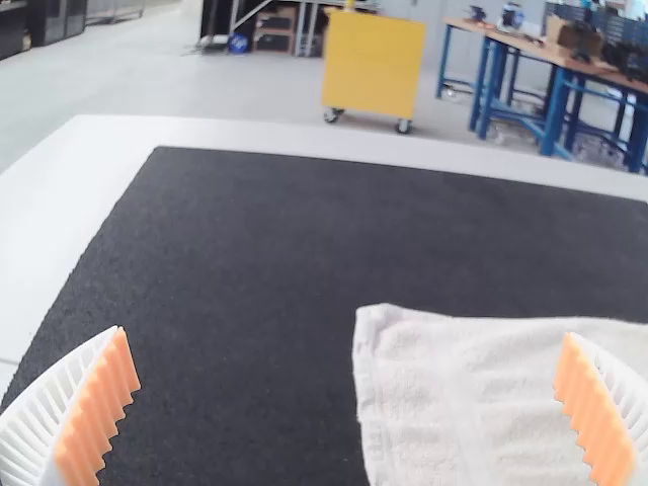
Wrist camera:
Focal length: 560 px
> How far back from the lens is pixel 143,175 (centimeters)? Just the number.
72.1
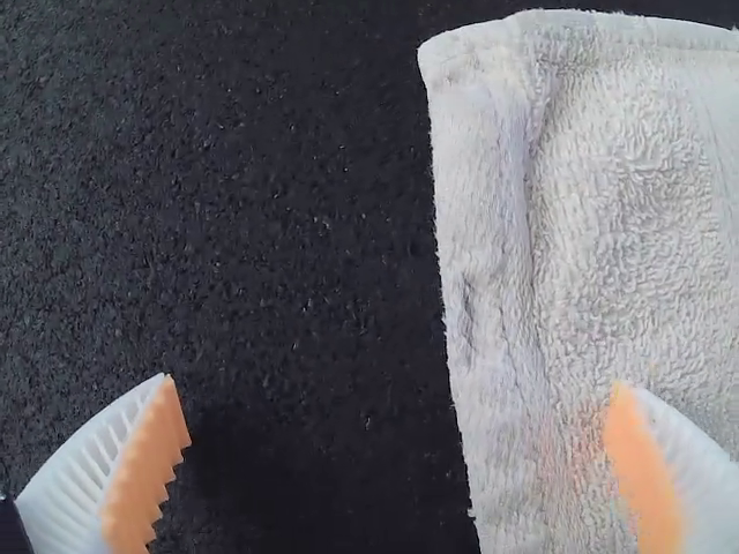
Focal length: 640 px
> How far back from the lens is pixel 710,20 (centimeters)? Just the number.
13.6
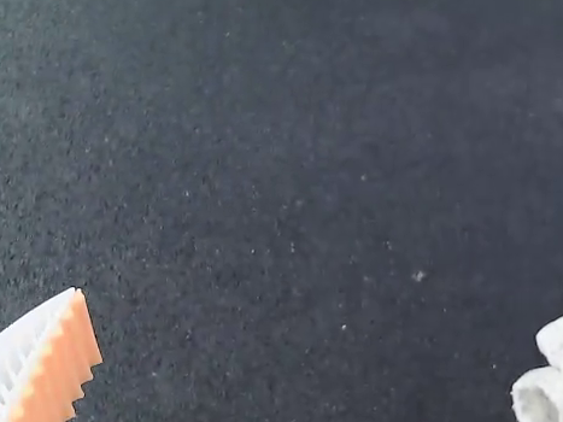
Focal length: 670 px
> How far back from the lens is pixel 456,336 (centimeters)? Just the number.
23.8
